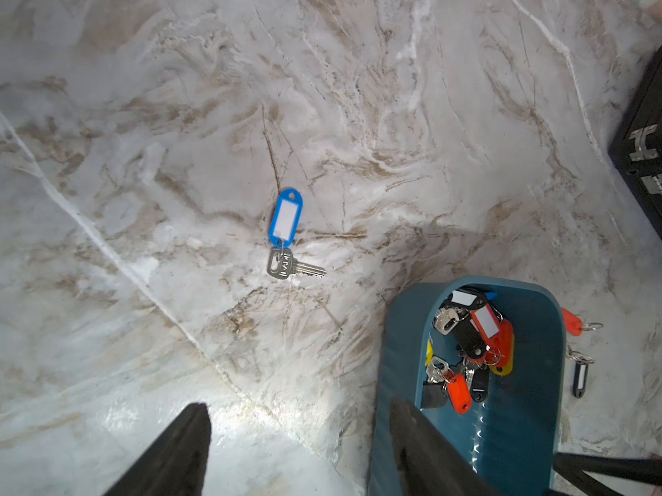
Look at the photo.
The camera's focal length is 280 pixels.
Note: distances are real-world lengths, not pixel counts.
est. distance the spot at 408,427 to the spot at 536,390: 28 cm
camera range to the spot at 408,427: 8 cm
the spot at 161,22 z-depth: 19 cm
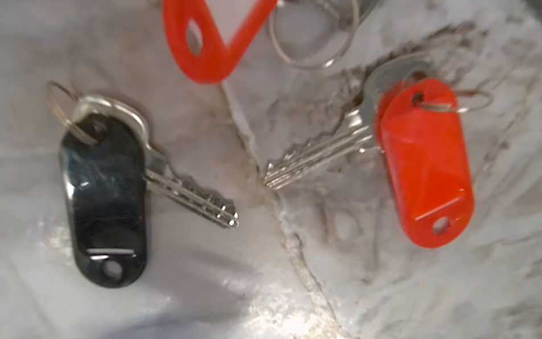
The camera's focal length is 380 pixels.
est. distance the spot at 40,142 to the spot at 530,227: 15 cm
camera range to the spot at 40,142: 10 cm
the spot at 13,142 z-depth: 10 cm
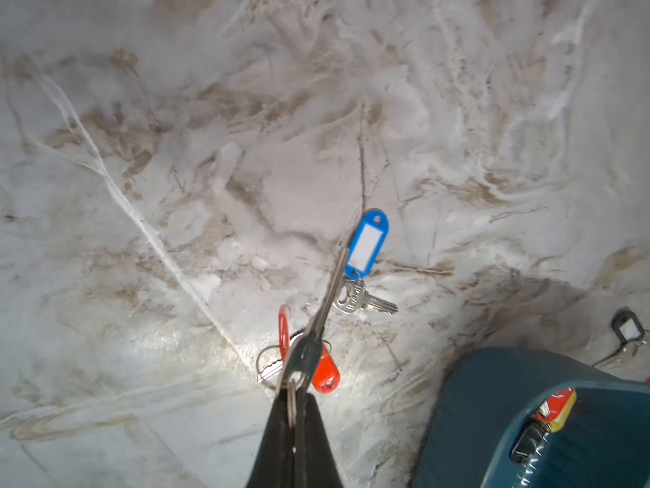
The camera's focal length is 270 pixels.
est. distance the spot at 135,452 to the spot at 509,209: 32 cm
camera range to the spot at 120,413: 17 cm
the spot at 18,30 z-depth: 12 cm
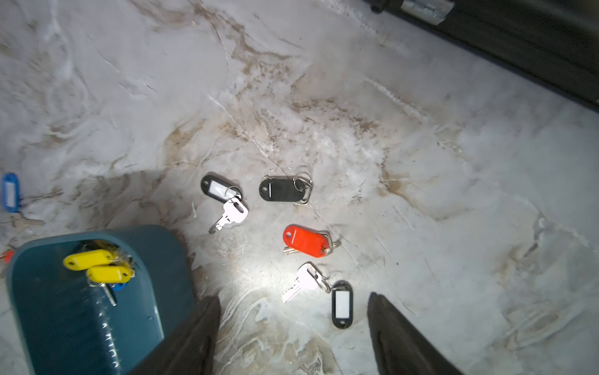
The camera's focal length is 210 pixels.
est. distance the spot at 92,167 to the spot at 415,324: 40 cm
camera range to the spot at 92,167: 25 cm
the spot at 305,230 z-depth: 22 cm
